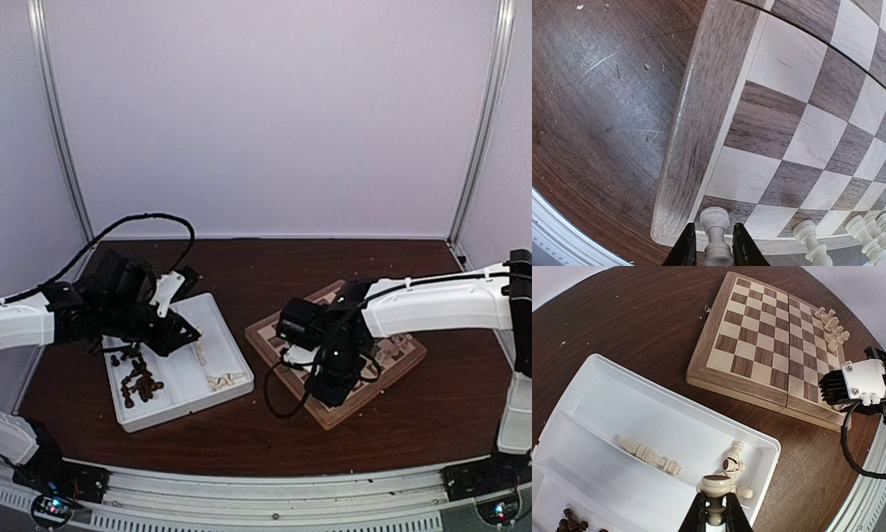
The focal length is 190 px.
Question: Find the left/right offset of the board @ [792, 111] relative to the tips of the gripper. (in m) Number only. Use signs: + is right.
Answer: +0.034

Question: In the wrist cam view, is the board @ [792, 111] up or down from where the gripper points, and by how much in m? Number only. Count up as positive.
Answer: +0.064

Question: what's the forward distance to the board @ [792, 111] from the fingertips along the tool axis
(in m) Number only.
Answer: 0.012

